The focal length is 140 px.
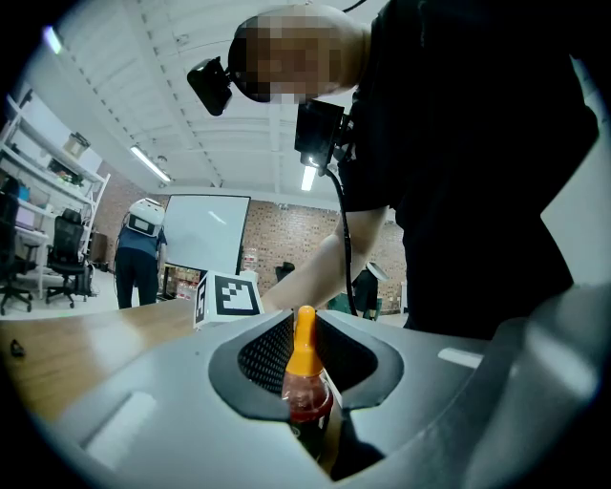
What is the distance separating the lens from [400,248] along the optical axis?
370.8 centimetres

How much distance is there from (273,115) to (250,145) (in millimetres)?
908

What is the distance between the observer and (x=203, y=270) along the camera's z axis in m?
1.342

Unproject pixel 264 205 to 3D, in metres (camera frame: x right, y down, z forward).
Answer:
(-0.976, -0.870, 3.372)

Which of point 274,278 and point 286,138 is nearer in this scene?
point 286,138

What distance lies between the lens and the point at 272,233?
3.245m

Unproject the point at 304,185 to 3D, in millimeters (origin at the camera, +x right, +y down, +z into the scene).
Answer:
(-21, -1063, 2634)

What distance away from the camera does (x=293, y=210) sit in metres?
3.463

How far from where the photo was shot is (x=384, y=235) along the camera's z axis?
370.8 centimetres

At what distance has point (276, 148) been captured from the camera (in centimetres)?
205.1

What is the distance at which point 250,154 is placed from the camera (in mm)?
2416

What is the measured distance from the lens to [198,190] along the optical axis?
3.156m

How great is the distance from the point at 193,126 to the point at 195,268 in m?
2.314

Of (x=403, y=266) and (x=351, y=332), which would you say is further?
(x=403, y=266)

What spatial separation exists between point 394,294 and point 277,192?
4.043m

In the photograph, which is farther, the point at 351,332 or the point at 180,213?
the point at 180,213

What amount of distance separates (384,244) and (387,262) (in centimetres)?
49.9

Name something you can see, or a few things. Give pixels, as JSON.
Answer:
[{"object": "small bottle", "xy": [303, 381]}]
